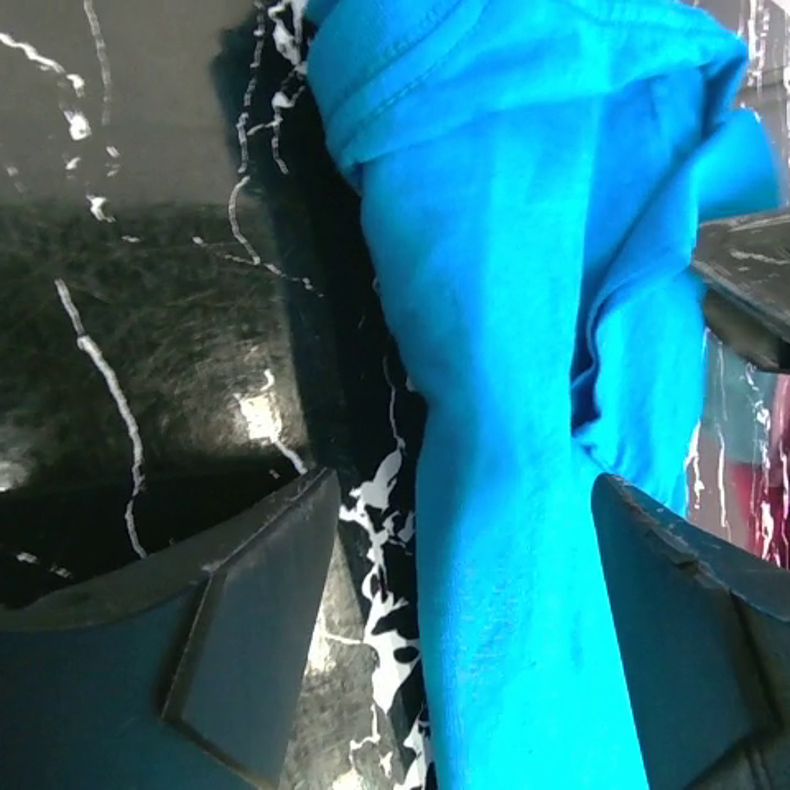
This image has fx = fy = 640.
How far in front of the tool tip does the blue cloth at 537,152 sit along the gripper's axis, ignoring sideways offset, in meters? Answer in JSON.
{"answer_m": 0.061}

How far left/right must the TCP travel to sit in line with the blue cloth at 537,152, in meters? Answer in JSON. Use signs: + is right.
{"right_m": 0.018}

